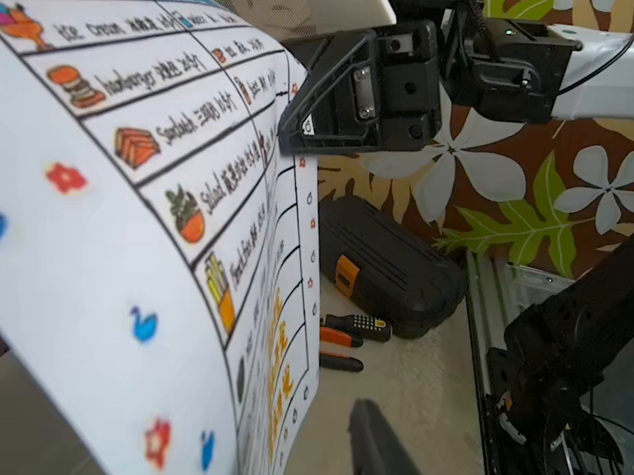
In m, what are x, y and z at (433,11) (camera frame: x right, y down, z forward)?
(0.080, -0.147, 0.306)

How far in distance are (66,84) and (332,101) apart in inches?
7.86

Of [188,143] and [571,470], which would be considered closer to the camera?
[188,143]

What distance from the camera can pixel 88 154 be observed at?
0.067 metres

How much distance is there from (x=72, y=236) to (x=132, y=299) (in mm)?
13

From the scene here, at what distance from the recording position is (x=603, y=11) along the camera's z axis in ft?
1.967

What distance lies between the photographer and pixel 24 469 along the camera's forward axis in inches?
10.29

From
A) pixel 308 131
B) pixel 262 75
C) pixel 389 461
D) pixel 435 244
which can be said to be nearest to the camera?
pixel 389 461

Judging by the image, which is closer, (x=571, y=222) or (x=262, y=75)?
(x=262, y=75)

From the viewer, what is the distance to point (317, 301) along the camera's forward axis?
0.274 metres

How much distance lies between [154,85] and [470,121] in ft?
2.284

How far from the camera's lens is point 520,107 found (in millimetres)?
335

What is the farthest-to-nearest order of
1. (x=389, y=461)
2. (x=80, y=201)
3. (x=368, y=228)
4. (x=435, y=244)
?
1. (x=435, y=244)
2. (x=368, y=228)
3. (x=389, y=461)
4. (x=80, y=201)

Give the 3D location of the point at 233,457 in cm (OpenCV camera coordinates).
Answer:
(-1.7, 3.9, 9.3)

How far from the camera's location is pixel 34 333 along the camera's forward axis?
0.175ft

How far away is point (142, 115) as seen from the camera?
3.31 inches

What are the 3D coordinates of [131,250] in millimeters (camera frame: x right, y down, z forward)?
(-29, 2, 70)

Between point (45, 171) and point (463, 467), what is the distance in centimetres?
60.0

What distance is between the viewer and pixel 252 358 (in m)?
0.115

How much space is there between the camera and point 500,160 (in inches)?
29.38

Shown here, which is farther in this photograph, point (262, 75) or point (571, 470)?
point (571, 470)

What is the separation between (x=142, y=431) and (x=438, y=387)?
2.044 ft

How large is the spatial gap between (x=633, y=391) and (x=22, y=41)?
2.638 ft
